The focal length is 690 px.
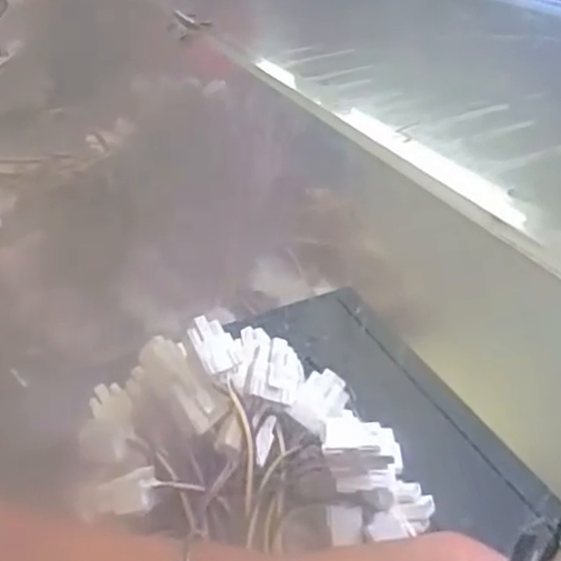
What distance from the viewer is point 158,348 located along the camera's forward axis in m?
0.39

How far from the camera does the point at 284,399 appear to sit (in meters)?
0.35

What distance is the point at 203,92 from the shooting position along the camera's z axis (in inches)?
25.65

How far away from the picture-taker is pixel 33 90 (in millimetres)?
1159

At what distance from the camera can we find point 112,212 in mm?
567

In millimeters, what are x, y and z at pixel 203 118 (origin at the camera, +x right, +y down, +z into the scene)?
(-68, -143, 598)

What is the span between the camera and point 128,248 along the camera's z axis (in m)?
0.57

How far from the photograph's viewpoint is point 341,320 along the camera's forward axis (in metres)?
0.55

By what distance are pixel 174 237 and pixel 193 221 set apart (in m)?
0.02

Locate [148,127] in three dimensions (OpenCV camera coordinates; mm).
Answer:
(-118, -135, 596)

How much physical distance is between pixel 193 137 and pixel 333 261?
0.541ft

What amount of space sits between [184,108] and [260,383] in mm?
343

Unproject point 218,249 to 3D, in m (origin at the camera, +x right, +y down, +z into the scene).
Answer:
(-0.054, -0.028, 0.594)

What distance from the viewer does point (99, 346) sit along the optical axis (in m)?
0.60

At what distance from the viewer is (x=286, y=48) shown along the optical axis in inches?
44.09
